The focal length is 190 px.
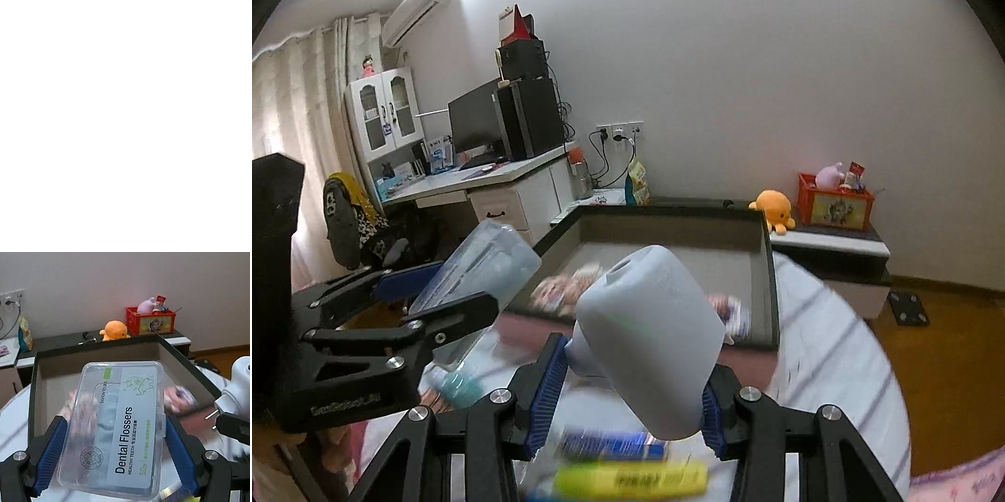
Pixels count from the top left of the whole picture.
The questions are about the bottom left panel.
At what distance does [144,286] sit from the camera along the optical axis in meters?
1.29

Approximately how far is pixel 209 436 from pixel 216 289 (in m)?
1.72

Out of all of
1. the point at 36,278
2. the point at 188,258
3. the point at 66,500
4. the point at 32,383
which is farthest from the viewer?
the point at 188,258

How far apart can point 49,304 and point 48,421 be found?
1.12m

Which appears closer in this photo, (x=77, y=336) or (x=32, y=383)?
(x=32, y=383)

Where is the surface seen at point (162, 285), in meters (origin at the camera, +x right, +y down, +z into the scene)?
(0.302, -0.724, 1.325)

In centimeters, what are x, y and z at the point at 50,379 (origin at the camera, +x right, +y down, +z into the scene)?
(-15.4, 0.5, 36.1)

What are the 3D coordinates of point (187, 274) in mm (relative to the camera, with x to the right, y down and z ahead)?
(533, -848, 1328)

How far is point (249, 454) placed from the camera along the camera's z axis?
214mm

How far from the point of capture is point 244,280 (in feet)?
4.99

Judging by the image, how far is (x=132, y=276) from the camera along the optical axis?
4.000 feet

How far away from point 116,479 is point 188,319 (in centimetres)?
171.0

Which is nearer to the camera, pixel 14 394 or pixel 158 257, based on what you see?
pixel 14 394

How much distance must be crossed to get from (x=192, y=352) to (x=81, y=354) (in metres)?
1.66

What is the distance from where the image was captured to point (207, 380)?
0.28 m

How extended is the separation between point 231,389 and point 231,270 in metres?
1.92

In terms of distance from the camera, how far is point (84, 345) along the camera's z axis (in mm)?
373

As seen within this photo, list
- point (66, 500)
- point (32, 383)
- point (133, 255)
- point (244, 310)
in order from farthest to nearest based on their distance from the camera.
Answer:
point (244, 310), point (133, 255), point (32, 383), point (66, 500)

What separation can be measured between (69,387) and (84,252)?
1094 mm

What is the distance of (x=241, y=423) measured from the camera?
0.11 meters

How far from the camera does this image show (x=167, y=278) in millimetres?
1305

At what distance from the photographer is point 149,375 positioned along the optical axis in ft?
0.42

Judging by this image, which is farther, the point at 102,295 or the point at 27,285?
the point at 102,295
